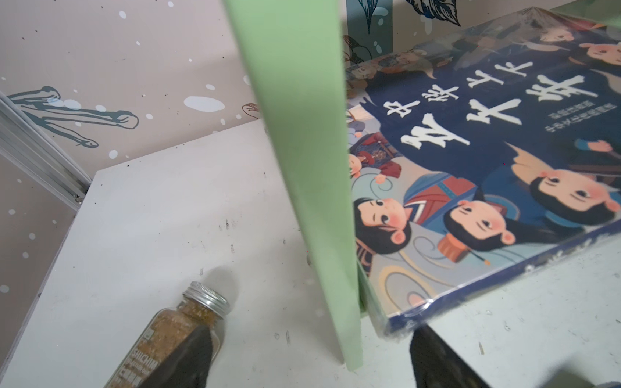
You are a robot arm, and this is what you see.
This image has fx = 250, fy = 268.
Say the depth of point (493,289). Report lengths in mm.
91 mm
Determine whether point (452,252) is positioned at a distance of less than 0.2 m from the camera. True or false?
True
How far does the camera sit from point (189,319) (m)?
0.205 m
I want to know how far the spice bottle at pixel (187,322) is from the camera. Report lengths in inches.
8.0 in
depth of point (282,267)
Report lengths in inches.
10.6 in
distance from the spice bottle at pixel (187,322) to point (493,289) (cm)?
21.2 cm
